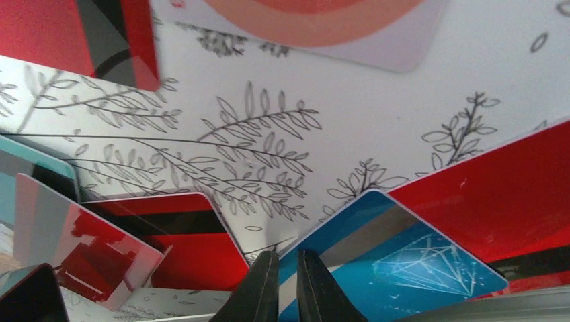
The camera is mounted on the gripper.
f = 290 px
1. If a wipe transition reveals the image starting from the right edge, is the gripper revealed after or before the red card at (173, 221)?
before
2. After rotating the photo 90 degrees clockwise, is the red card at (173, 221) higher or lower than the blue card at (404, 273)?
higher
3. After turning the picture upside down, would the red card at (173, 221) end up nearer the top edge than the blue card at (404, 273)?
no
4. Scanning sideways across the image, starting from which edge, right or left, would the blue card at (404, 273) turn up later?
left
